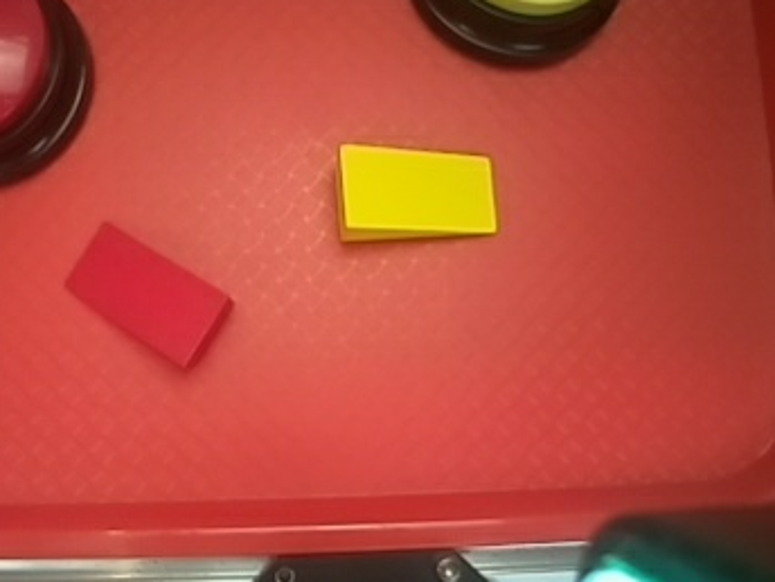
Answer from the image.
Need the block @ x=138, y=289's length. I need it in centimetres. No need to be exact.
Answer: 6 cm
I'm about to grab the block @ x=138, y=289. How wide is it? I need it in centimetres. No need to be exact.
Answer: 3 cm
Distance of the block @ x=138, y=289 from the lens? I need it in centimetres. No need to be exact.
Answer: 28 cm
